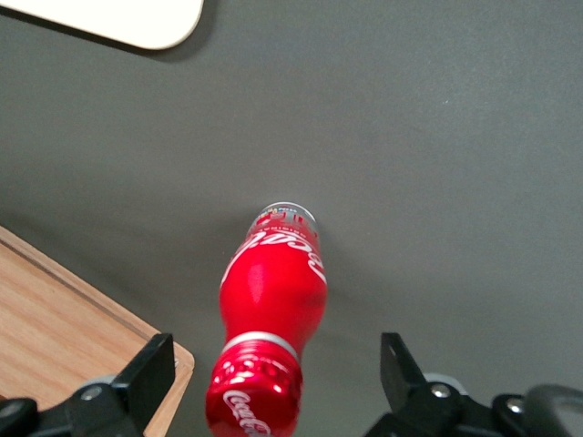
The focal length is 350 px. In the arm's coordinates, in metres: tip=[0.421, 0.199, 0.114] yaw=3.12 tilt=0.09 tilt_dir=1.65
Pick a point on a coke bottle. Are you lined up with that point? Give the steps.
Coke bottle: at (271, 299)
Where the gripper would land: (273, 339)
Error right in the picture ≈ 0.001 m
Error up in the picture ≈ 0.022 m
Picture right, in the arm's axes = (cos(yaw), sin(yaw)) = (cos(3.12), sin(3.12)) = (-1.000, 0.022)
Picture up, in the arm's axes = (-sin(yaw), cos(yaw)) = (-0.022, -1.000)
Move = error right × picture right + error up × picture up = 0.001 × (-1.000, 0.022) + 0.022 × (-0.022, -1.000) = (-0.001, -0.022) m
Target = tip + move = (0.421, 0.199) + (-0.001, -0.022) = (0.420, 0.177) m
Distance to move = √((-0.001)² + (-0.022)²) = 0.022 m
Lined up (within 0.02 m)? 0.022 ≥ 0.02, so no
